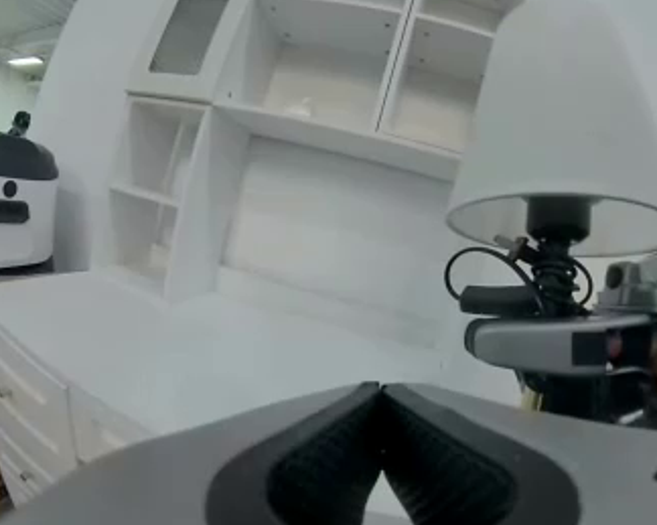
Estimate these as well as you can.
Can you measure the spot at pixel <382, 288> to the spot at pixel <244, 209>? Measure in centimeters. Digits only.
49.6

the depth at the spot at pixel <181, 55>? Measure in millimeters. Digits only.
684

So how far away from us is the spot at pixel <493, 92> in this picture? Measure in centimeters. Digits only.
16.5

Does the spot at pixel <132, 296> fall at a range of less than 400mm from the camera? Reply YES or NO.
NO

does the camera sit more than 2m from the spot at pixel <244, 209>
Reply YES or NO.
NO

